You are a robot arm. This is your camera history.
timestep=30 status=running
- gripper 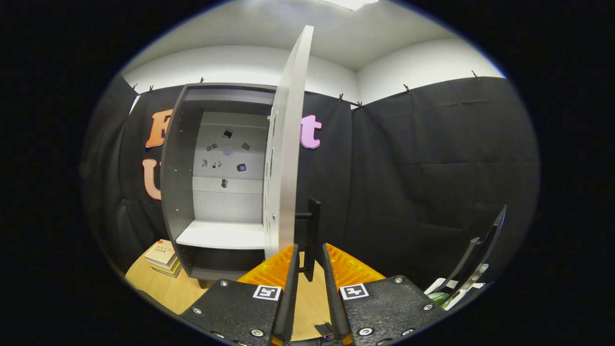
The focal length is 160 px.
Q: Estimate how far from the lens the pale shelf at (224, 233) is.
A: 54.4 cm
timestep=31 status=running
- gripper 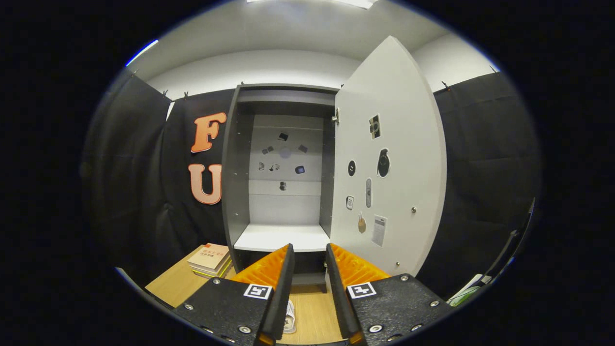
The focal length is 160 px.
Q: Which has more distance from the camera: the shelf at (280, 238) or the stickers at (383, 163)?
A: the shelf
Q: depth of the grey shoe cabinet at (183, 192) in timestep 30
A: 50.8 cm
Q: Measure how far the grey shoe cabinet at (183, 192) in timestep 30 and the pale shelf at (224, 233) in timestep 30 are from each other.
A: 26.4 cm
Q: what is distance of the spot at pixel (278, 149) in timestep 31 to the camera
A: 78.4 cm
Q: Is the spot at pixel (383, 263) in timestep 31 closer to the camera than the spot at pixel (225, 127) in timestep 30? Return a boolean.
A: true
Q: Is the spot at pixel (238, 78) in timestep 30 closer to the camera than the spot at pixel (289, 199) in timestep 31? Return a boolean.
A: false
